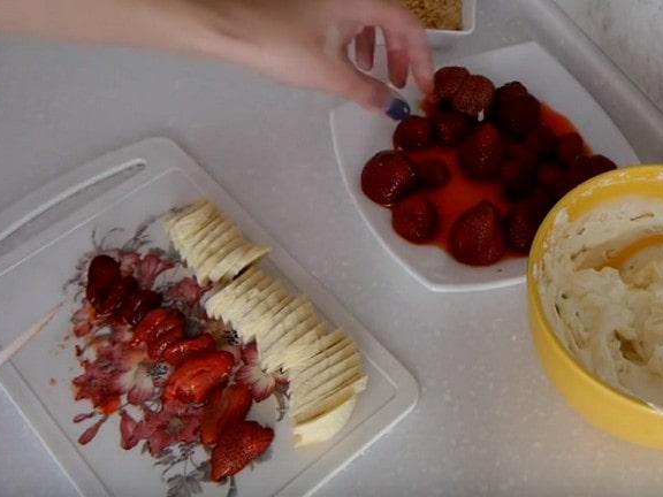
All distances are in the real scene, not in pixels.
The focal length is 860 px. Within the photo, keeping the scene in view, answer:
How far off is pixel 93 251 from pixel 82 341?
0.11m

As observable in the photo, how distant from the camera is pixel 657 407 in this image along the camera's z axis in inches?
23.9

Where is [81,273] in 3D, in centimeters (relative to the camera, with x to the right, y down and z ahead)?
(-25, 3, 88)

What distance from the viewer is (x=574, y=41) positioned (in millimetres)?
972

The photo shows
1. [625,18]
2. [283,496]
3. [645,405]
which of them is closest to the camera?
[645,405]

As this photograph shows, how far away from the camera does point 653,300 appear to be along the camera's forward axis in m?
0.70

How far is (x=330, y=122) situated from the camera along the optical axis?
919 mm

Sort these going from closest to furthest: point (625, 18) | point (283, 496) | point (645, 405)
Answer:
point (645, 405) < point (283, 496) < point (625, 18)

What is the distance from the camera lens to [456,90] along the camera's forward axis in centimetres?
91

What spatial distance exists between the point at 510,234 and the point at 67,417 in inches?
17.5

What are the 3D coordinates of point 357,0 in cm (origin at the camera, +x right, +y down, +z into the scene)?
(2, -23, 80)

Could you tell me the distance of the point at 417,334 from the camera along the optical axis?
815 millimetres

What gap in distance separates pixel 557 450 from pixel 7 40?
0.82m

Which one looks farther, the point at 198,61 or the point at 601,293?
the point at 198,61

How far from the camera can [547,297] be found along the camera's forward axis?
2.23 feet

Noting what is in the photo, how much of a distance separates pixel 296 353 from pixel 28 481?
10.4 inches

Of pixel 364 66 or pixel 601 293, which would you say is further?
pixel 364 66

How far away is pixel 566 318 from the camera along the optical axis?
2.28ft

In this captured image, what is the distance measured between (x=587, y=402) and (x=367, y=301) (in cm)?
25

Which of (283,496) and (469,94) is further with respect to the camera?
(469,94)

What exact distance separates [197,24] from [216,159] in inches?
9.4

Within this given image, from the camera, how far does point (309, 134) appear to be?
0.97 metres

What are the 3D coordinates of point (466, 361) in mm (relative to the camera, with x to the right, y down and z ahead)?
(125, 105, 796)
